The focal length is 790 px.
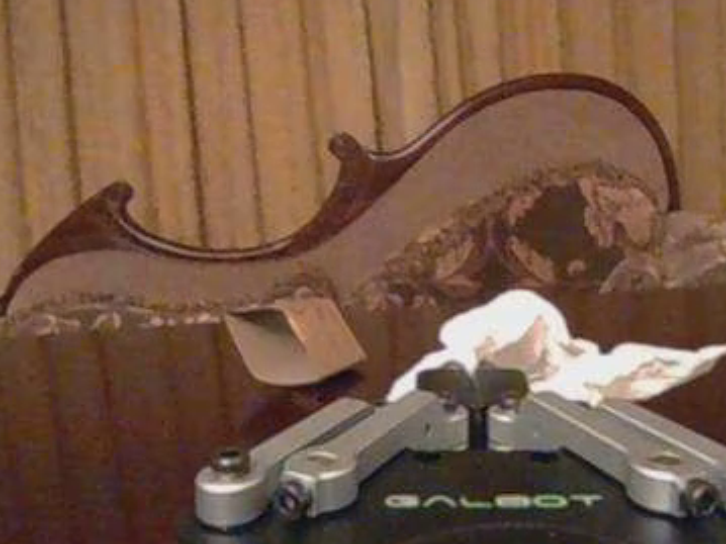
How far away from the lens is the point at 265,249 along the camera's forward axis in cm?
196.3

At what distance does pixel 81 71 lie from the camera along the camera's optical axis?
7.987ft

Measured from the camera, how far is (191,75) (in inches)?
95.33

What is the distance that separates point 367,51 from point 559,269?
3.506 feet

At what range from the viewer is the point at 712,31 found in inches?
91.89

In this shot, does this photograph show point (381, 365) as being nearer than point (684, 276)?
Yes

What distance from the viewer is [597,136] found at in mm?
1846

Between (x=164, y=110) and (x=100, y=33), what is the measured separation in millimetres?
299

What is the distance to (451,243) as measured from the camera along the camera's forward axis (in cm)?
168.7

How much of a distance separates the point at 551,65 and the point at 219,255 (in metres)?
1.173

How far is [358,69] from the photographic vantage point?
2.369 meters

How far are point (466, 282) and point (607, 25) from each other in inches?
46.37

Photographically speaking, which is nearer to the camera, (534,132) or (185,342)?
(185,342)

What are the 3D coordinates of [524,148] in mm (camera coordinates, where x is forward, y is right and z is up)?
(1835, 384, 292)

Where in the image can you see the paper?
(549, 346)

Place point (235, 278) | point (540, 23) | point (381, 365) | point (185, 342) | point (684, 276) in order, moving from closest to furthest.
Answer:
point (381, 365) → point (185, 342) → point (684, 276) → point (235, 278) → point (540, 23)

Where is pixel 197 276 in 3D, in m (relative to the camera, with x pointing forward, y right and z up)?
(1.940, -0.392, -0.006)

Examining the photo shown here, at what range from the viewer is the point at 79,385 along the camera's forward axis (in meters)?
0.628
